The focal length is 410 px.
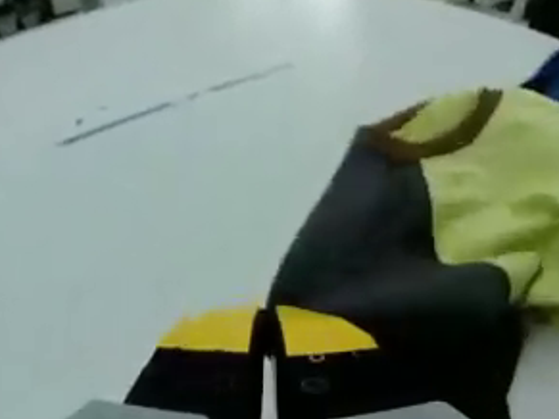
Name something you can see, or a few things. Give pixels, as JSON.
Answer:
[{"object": "bunched garment", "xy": [481, 202]}]

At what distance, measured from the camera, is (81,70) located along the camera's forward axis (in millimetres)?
519

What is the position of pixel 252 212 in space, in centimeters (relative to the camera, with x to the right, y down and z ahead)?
(-1.9, 0.2, 28.7)

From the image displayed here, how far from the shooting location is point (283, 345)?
0.326 ft

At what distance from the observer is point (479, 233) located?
179 mm

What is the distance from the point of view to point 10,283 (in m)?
0.236

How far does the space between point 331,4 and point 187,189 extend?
0.567 meters

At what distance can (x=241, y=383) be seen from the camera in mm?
80

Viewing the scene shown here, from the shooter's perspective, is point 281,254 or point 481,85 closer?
point 281,254

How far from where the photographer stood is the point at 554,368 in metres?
0.175

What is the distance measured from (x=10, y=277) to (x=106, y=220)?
8.7 centimetres

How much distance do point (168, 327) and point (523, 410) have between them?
0.196m

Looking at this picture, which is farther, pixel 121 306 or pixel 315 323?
pixel 121 306

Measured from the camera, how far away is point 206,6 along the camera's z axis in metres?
0.735

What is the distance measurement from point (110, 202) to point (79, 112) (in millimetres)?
181

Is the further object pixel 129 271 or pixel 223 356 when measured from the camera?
pixel 129 271

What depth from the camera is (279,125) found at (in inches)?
14.74

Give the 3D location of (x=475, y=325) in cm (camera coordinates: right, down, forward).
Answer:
(7.6, 4.8, 14.3)
